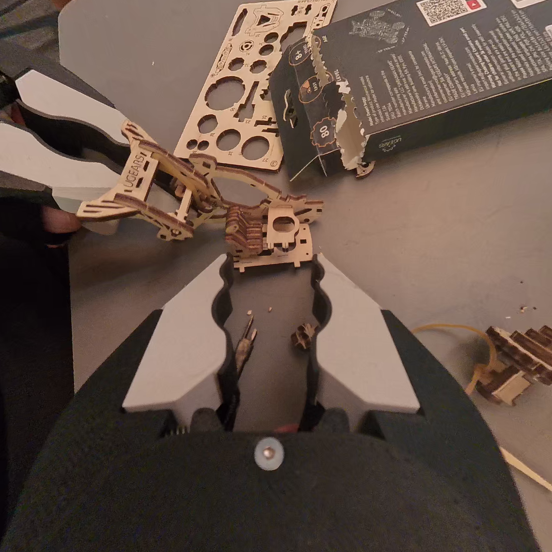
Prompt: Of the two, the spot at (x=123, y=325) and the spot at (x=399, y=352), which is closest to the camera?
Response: the spot at (x=399, y=352)

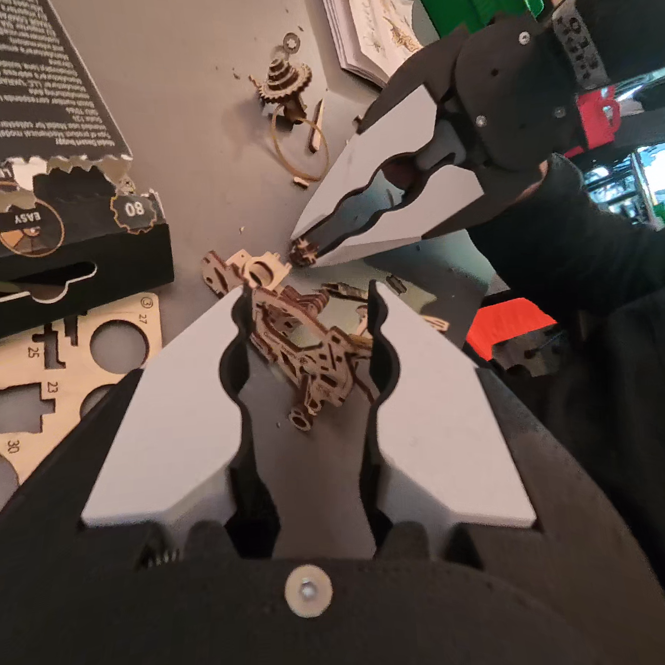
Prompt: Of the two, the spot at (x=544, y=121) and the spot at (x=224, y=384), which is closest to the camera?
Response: the spot at (x=224, y=384)

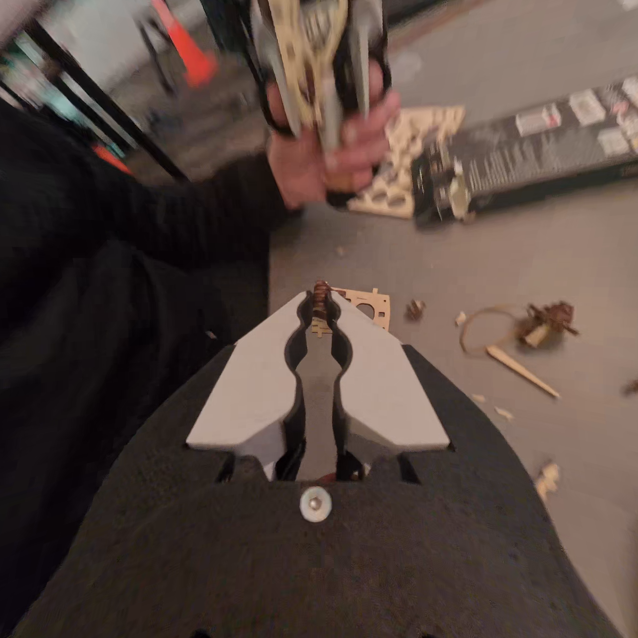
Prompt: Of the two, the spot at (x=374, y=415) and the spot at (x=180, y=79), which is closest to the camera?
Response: the spot at (x=374, y=415)

